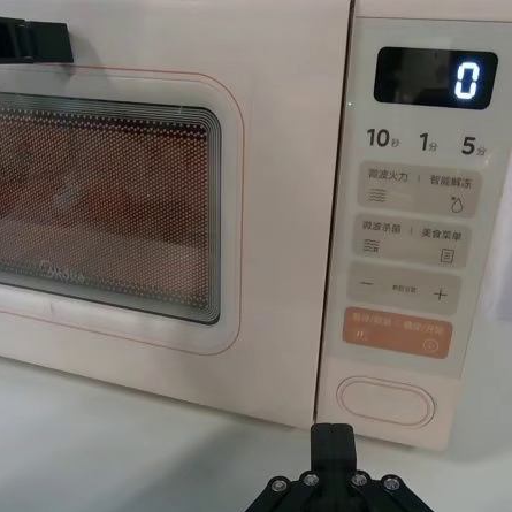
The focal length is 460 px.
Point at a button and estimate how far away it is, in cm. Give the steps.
Pixel: (392, 287)
Edges: (349, 280), (459, 296)
Size in the image = sqrt((459 - 349)**2 + (296 - 280)**2) = 111 px
Physical size ~ 5.7 cm
Distance from the camera = focal length * physical size / size in the image = 460 * 5.7 / 111 = 23.6 cm
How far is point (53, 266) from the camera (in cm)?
29.9
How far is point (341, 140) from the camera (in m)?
0.220
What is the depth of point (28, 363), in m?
0.328
